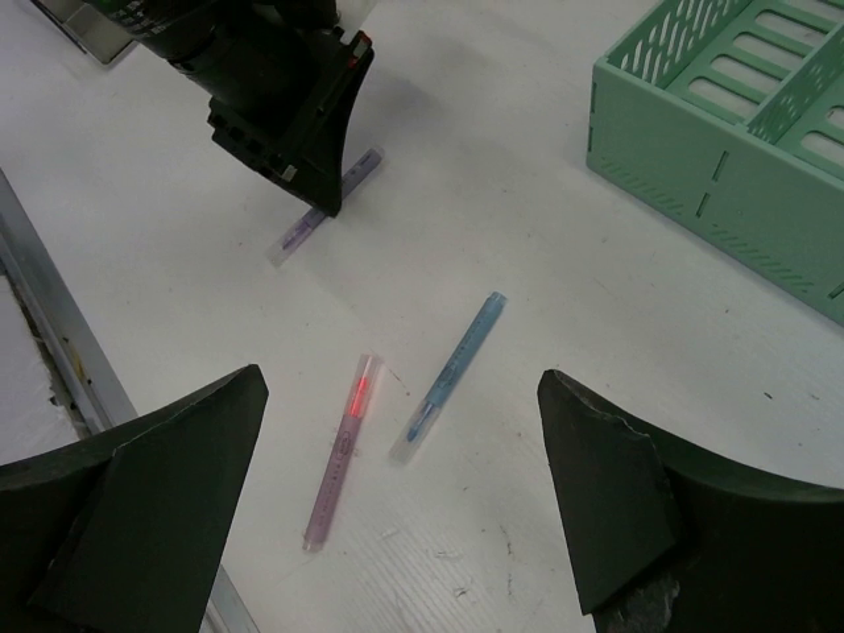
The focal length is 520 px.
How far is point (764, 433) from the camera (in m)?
0.27
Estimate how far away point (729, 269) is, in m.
0.30
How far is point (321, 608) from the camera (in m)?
0.29
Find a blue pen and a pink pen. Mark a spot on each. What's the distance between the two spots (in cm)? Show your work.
Blue pen: at (423, 418), depth ≈ 31.2 cm
Pink pen: at (371, 363), depth ≈ 33.4 cm
Difference in the image plane ≈ 4.6 cm
Depth difference = 33.4 − 31.2 = 2.2 cm
Total distance = √(difference in the image plane² + depth difference²) = √(4.6² + 2.2²) = 5.1 cm
